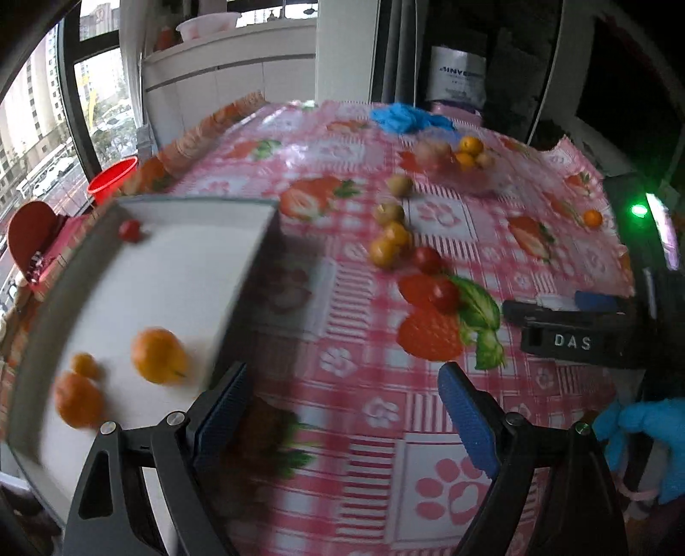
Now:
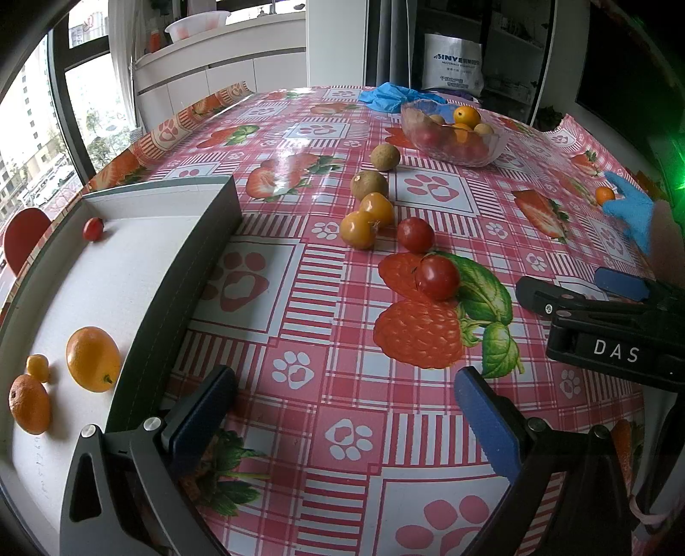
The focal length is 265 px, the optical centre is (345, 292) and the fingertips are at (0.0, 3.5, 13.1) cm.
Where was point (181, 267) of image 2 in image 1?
[246, 281]
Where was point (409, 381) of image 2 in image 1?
[422, 371]
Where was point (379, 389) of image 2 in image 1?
[401, 376]
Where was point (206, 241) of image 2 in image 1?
[257, 258]
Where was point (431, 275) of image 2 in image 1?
[438, 292]
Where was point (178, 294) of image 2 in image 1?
[242, 302]
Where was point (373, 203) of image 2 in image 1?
[394, 232]
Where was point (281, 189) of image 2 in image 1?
[312, 211]
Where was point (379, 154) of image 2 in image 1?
[396, 184]
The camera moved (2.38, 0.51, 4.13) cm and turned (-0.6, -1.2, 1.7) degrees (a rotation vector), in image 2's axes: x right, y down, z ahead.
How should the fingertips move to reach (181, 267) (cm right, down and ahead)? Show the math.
Match in image 1: (246, 281)
Lens distortion: too large to triangulate
Estimated depth ≈ 11.3 cm
Right of the camera ≈ -8.1 cm
Down from the camera ≈ -1.2 cm
Offset = (right, down, depth) - fingertips = (-8.1, -1.2, 11.3) - (0.0, 3.5, 13.1) = (-8.1, -4.7, -1.8) cm
Between the fingers? no
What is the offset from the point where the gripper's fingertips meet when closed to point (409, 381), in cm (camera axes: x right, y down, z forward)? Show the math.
Match in image 1: (422, 371)
Lens distortion: too large to triangulate
Estimated depth ≈ 11.3 cm
Right of the camera ≈ 2.9 cm
Down from the camera ≈ 4.0 cm
Offset = (right, down, depth) - fingertips = (2.9, 4.0, 11.3) - (0.0, 3.5, 13.1) = (2.9, 0.5, -1.8) cm
Between the fingers? maybe
